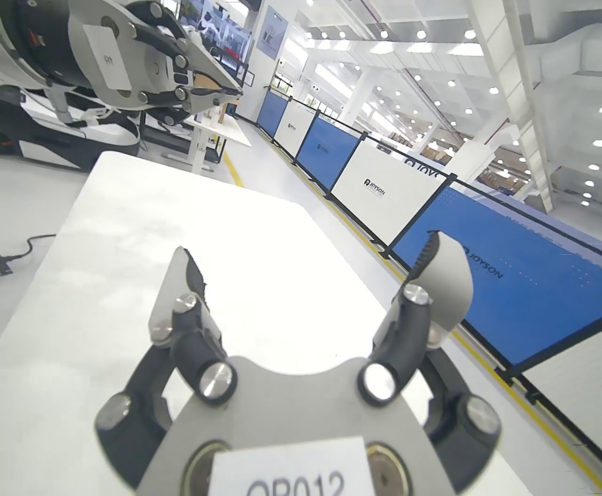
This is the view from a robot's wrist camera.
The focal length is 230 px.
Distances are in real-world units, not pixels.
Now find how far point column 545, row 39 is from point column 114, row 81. around 524.9 centimetres
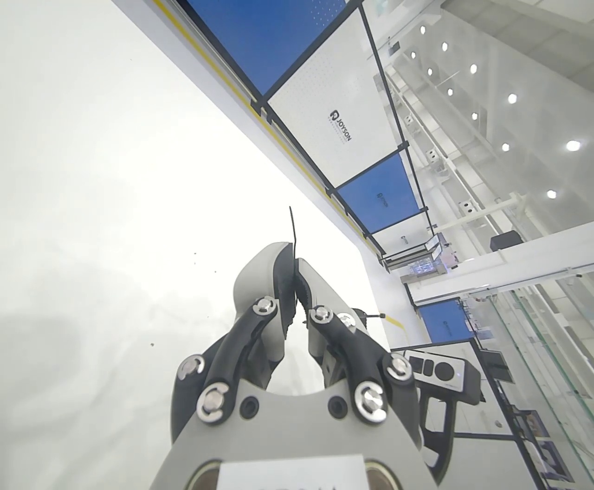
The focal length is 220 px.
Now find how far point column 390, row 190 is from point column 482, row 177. around 408.0 centimetres
